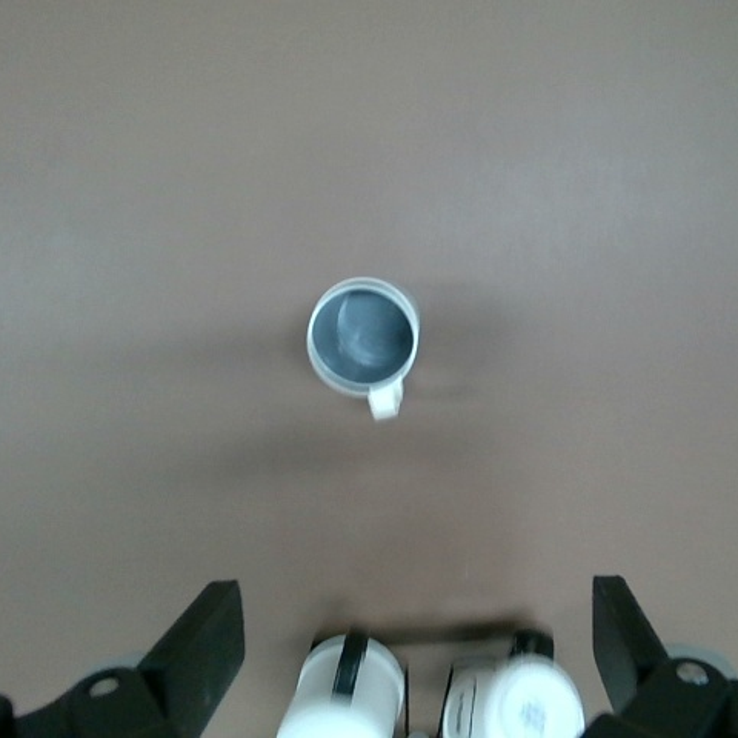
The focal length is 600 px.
How far away does the cup near (363, 331) sit from the point where this was shot? Tell me briefly.
=> Maybe 52.7 centimeters.
alignment move for the cup near (363, 331)? Answer in a sentence.
=> You'd go 6.9 centimeters left and 5.3 centimeters up.
